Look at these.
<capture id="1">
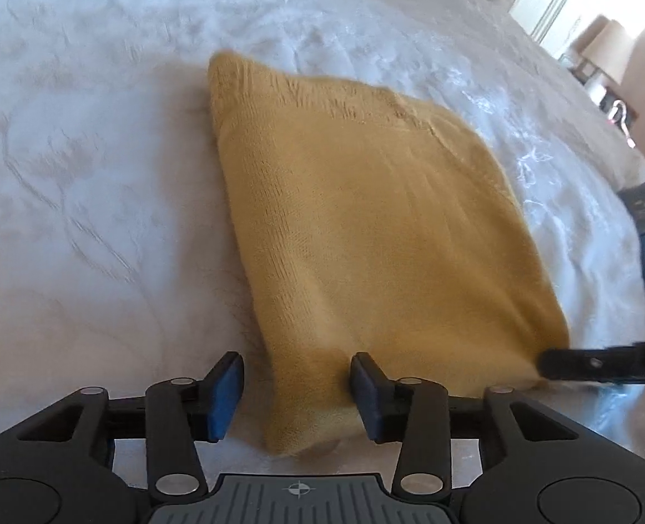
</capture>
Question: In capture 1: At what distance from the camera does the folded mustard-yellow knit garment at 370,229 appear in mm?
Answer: Around 183 mm.

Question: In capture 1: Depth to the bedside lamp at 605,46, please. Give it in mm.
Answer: Approximately 1220 mm.

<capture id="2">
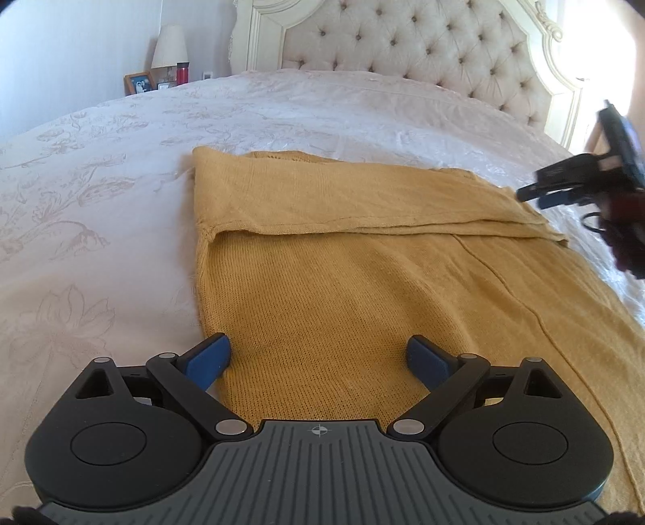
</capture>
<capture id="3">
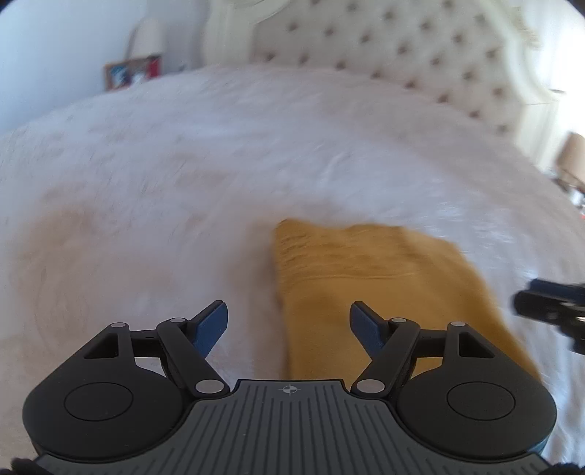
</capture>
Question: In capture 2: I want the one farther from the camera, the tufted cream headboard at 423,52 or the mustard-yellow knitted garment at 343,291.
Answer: The farther one is the tufted cream headboard.

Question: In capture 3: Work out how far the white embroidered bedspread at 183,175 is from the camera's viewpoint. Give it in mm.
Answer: About 316 mm.

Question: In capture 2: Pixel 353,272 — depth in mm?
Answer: Somewhere near 176 mm.

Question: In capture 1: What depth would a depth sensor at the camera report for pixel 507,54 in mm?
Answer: 826 mm.

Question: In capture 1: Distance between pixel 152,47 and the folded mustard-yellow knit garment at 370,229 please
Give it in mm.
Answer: Looks like 228 mm.

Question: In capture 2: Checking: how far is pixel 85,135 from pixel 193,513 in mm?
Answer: 554 mm

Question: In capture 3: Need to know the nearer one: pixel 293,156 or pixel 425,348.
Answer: Pixel 425,348 is nearer.

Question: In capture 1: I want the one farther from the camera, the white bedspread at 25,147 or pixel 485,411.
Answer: The white bedspread at 25,147 is the farther one.

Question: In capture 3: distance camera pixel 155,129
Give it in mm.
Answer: That's 425 mm.

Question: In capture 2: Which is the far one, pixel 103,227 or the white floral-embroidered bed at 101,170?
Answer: The farther one is the white floral-embroidered bed at 101,170.

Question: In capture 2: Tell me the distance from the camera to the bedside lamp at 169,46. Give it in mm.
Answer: The depth is 1054 mm.

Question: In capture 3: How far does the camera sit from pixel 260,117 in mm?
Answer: Close to 560 mm.

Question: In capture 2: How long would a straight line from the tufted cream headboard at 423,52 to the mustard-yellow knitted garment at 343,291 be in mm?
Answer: Best guess: 1348 mm.

